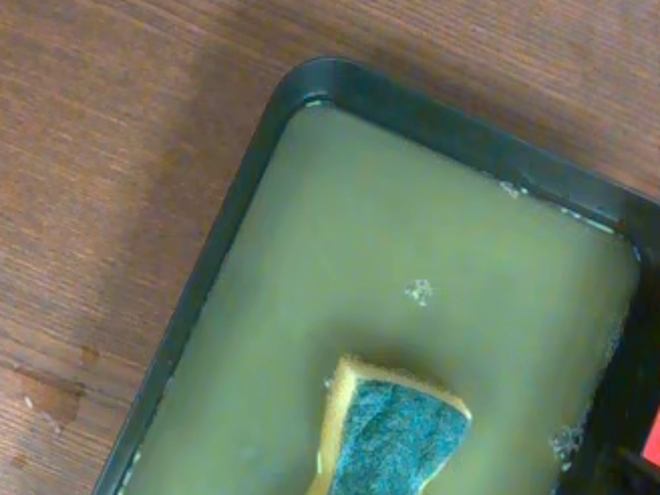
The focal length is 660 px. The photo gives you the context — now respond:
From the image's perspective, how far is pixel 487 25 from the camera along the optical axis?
0.315 m

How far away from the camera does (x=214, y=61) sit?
0.295 meters

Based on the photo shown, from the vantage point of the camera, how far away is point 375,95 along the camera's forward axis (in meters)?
0.274

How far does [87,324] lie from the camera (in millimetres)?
276

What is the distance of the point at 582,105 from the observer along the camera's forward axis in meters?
0.318

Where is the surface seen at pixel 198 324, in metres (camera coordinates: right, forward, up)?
(-0.057, 0.279, -0.033)

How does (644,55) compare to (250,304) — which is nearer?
(250,304)

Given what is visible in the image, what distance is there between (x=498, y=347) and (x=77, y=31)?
236 mm

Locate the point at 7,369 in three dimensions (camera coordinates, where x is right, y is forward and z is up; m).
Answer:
(-0.139, 0.270, -0.053)

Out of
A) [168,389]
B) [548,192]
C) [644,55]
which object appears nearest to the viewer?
[168,389]

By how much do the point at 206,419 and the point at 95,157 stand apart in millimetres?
125

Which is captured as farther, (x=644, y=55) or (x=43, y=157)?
(x=644, y=55)

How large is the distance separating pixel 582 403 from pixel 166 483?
0.186 meters

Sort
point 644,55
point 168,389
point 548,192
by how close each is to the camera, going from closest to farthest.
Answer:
point 168,389
point 548,192
point 644,55

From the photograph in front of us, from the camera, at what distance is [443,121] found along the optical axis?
275mm

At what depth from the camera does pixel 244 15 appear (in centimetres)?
29.9

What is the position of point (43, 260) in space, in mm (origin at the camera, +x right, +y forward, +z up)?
(-126, 276, -6)

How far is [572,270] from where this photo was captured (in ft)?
0.995

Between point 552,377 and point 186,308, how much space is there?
16.4 cm

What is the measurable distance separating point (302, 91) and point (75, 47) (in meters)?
0.107

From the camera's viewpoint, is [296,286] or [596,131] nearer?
[296,286]

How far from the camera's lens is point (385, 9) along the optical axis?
1.013 feet

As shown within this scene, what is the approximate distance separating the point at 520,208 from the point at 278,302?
4.60 inches
